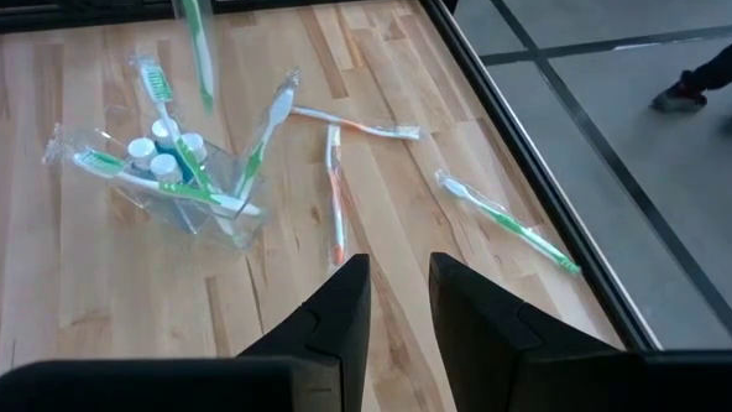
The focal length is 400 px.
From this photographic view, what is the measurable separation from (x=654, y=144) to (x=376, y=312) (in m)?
1.919

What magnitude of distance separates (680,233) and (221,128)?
1.785 meters

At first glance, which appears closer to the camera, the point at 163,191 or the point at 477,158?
the point at 163,191

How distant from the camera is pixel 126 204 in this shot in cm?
43.8

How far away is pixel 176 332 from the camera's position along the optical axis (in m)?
0.381

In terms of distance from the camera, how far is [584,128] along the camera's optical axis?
177.6cm

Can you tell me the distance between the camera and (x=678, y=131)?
1.848 meters

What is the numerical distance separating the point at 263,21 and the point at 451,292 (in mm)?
623

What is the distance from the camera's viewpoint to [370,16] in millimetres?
647

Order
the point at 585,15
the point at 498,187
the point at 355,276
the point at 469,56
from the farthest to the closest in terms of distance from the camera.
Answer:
the point at 585,15 → the point at 469,56 → the point at 498,187 → the point at 355,276

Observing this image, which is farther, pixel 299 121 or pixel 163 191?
pixel 299 121

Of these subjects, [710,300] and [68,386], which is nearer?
[68,386]

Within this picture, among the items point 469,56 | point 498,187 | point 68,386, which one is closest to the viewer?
point 68,386

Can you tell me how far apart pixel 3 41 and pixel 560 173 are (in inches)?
65.84

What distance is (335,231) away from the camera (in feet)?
1.477

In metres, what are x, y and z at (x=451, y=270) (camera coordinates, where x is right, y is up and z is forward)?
(0.021, -0.015, 0.096)

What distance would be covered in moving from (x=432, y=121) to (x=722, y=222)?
5.741 ft

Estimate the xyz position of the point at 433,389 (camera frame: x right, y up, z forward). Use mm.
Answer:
(65, -175, 384)

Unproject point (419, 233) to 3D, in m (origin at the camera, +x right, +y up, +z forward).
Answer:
(0.062, -0.031, 0.465)

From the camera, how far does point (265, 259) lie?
16.83 inches

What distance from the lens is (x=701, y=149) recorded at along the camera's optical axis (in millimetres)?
1813

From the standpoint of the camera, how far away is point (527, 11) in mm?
2151

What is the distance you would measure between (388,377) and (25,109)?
52.2 centimetres
